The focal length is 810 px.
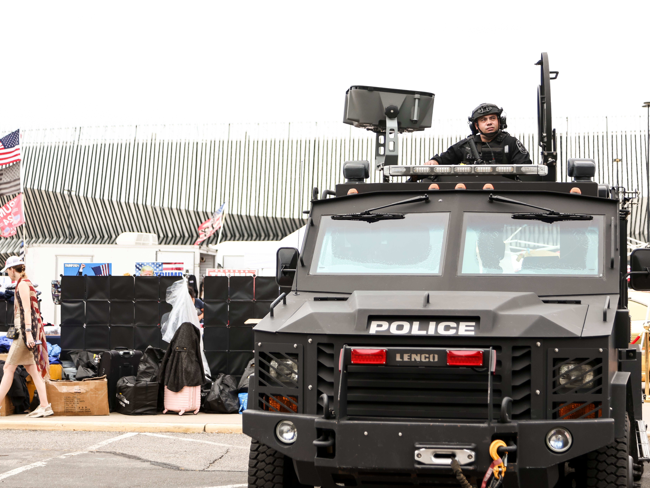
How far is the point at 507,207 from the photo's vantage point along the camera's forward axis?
228 inches

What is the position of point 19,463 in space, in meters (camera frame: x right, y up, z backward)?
(-3.01, -2.16, -7.97)

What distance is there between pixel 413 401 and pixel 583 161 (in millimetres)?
2751

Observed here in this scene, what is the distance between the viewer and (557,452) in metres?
4.50

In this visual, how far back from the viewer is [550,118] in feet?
23.3

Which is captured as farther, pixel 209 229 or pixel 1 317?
pixel 209 229

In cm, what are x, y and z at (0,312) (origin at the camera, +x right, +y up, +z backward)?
(-589, -125, -1467)

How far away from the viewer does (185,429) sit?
10044 millimetres

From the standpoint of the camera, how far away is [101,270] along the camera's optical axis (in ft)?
74.5

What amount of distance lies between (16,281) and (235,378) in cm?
347

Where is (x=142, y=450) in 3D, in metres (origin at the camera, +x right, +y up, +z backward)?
(-1.99, -2.25, -8.80)

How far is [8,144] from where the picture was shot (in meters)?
24.9

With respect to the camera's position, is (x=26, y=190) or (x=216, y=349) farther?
(x=26, y=190)

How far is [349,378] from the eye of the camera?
4.80m

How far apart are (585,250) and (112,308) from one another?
9148mm

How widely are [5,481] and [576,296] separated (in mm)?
5100

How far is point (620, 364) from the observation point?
543 centimetres

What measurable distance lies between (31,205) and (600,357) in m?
50.5

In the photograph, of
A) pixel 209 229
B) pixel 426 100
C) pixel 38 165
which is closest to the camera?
pixel 426 100

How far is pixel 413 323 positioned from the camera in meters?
4.81

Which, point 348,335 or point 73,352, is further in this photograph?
point 73,352

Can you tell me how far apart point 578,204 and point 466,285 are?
1117 millimetres

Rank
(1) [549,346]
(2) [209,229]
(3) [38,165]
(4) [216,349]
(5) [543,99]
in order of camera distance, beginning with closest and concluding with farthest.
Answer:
(1) [549,346], (5) [543,99], (4) [216,349], (2) [209,229], (3) [38,165]
